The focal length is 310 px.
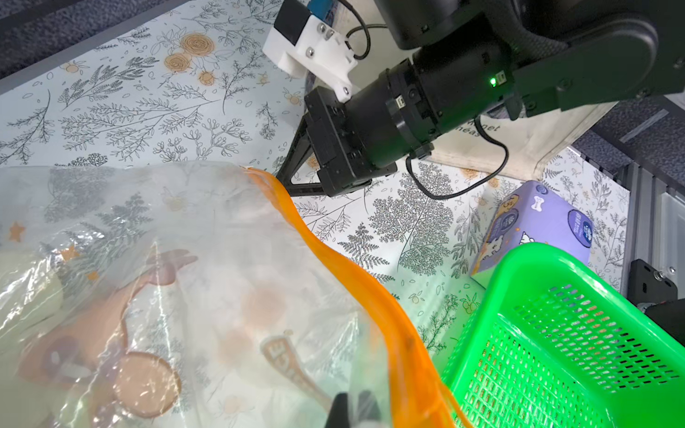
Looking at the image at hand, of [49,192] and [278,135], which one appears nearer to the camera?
[49,192]

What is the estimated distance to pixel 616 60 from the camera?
154 millimetres

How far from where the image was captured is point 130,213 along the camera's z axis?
0.304m

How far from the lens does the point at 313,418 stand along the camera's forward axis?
249 millimetres

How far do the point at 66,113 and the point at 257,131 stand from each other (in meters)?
0.189

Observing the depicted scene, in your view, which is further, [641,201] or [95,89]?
[641,201]

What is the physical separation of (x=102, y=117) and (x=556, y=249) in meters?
0.473

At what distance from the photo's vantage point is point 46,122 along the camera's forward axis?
323 mm

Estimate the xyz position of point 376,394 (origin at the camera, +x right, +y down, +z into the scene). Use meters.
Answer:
(0.009, 0.046, 0.083)

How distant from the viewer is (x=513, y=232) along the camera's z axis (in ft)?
1.132

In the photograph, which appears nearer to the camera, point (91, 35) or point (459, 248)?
point (459, 248)

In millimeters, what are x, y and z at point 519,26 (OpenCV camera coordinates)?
(91, -90, 163)

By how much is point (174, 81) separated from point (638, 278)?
25.91 inches

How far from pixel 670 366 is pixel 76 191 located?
57.2 cm

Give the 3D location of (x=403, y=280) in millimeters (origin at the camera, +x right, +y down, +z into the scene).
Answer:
(69, 70, 344)

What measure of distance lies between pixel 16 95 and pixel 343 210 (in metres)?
0.346

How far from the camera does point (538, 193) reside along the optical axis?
14.64 inches

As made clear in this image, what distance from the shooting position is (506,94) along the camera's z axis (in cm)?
19.2

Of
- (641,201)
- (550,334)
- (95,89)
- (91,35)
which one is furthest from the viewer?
(641,201)

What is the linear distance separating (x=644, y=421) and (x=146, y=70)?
2.120 feet

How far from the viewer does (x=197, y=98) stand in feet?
1.250

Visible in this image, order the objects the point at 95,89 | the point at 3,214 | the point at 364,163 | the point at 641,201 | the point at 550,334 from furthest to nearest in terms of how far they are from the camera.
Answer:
the point at 641,201, the point at 95,89, the point at 550,334, the point at 3,214, the point at 364,163

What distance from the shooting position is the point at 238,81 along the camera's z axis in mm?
409
